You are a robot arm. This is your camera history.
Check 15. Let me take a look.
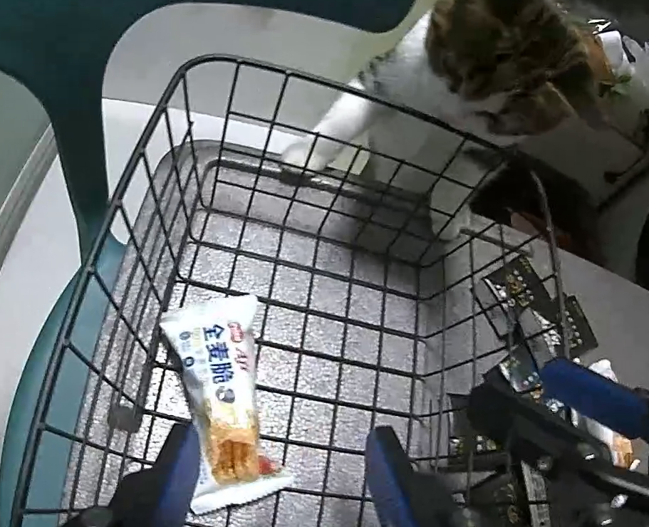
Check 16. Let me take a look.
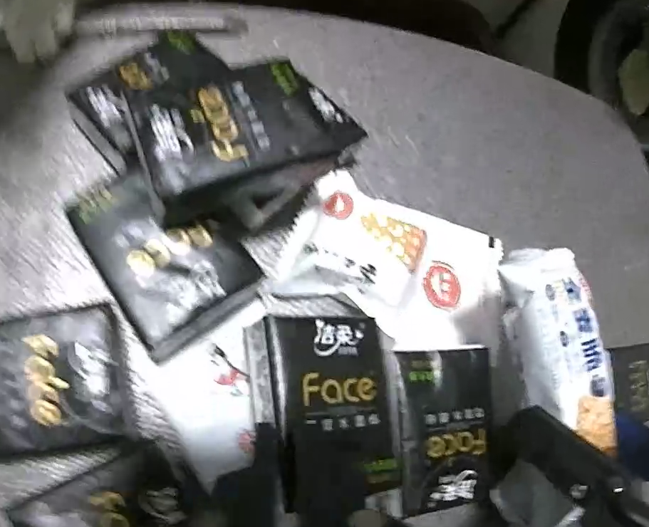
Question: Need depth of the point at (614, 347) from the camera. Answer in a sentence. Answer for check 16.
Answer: It's roughly 18.8 centimetres from the lens.

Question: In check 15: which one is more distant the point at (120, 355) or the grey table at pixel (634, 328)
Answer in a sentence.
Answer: The more distant is the grey table at pixel (634, 328).

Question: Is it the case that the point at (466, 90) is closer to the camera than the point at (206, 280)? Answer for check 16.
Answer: No.

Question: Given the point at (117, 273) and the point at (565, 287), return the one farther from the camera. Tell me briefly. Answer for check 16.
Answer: Farther: the point at (565, 287)

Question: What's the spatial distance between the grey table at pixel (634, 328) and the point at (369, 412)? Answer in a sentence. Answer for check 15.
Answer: I get 30.2 centimetres.

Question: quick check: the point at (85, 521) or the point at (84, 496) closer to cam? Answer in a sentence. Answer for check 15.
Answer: Pretty sure it's the point at (85, 521).

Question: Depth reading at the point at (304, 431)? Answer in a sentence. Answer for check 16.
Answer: Its depth is about 11.3 centimetres.

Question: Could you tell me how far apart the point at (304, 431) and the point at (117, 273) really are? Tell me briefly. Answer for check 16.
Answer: About 7.2 centimetres.

